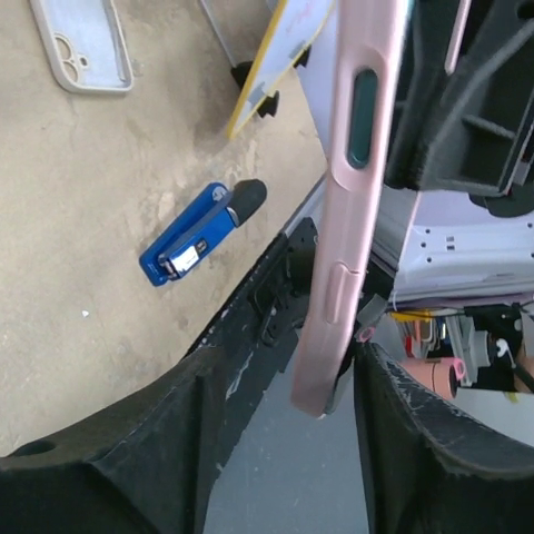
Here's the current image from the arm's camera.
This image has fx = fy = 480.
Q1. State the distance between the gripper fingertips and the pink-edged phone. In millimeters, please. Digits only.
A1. 84

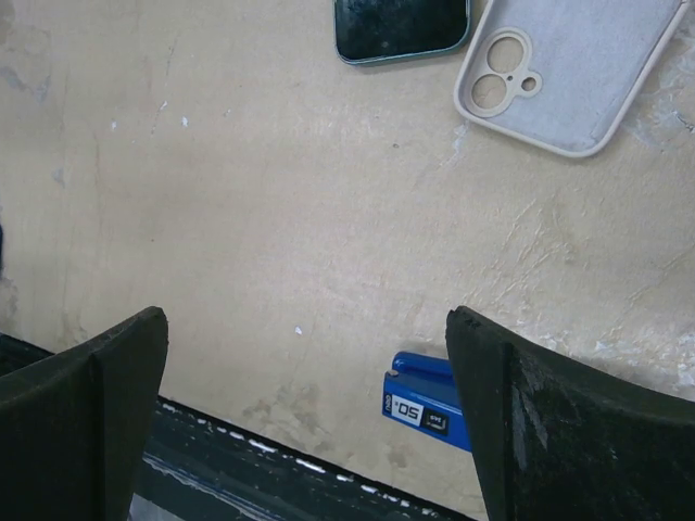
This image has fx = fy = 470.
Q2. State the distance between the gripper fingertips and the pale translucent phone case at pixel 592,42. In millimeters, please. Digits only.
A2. 183

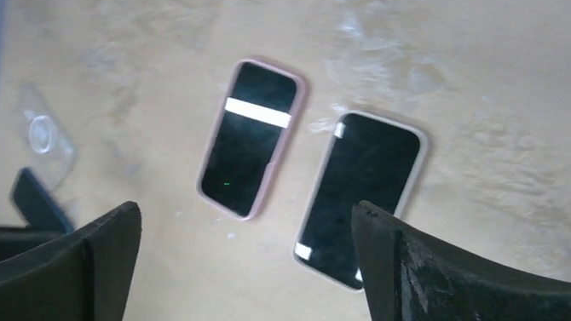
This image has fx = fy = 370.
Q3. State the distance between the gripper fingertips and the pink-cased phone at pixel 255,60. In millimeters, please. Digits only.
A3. 238

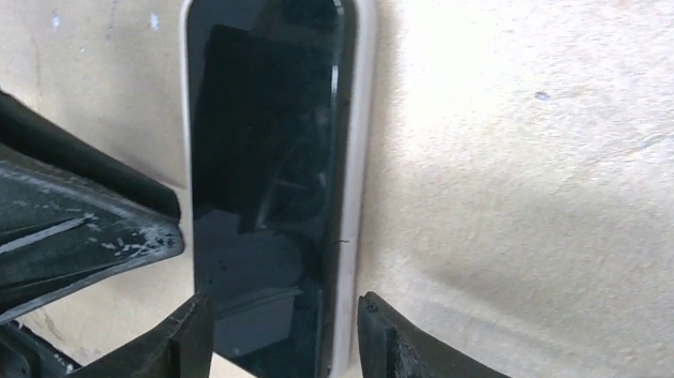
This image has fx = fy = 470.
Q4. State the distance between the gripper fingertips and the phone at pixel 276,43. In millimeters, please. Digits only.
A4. 81

